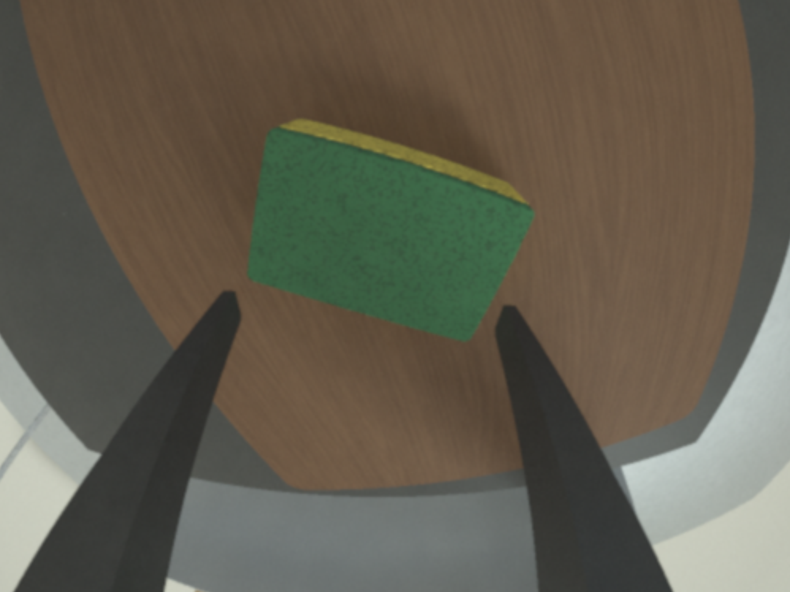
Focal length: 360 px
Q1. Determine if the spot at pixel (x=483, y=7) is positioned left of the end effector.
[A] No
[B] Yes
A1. A

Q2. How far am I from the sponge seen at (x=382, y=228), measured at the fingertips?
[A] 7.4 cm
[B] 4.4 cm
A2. B

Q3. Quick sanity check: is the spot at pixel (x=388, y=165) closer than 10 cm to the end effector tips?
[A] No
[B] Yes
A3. B

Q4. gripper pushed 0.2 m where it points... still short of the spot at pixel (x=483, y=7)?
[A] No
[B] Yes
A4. A

